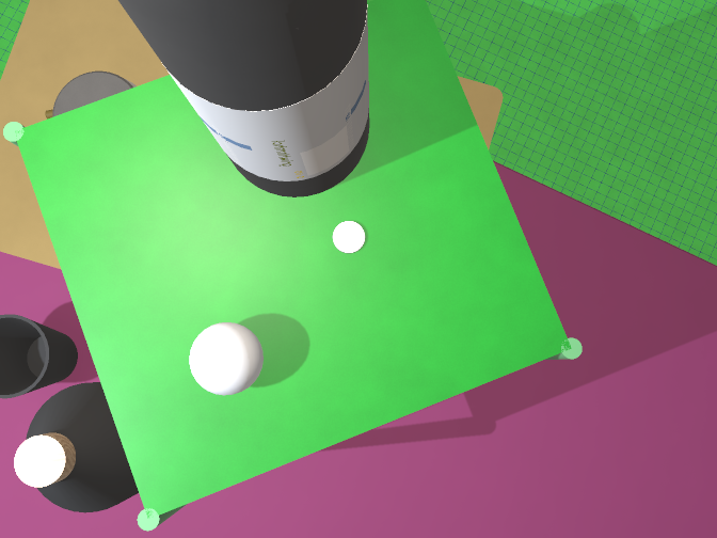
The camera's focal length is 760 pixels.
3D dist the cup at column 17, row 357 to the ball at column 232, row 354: 44.2 centimetres
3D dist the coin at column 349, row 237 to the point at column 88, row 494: 24.4 centimetres
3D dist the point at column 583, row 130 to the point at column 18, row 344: 129.5 centimetres
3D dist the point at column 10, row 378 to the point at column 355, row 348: 43.7 centimetres
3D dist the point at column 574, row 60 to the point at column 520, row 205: 104.5 centimetres
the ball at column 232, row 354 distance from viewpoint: 40.5 centimetres
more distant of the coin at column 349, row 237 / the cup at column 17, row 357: the cup
